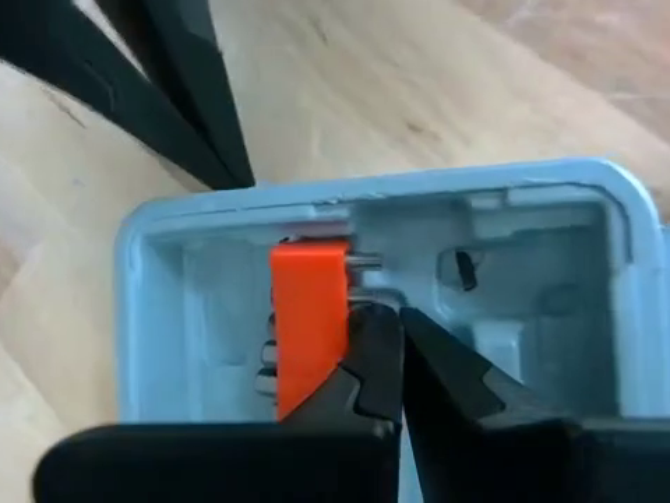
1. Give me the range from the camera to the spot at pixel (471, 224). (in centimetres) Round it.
10 centimetres
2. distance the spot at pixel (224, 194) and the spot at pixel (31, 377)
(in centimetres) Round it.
11 centimetres
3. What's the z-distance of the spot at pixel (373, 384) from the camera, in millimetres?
67 millimetres
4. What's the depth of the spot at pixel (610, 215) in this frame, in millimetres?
89 millimetres
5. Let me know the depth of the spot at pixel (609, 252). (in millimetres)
91 millimetres
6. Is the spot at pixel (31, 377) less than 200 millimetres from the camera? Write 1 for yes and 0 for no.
1
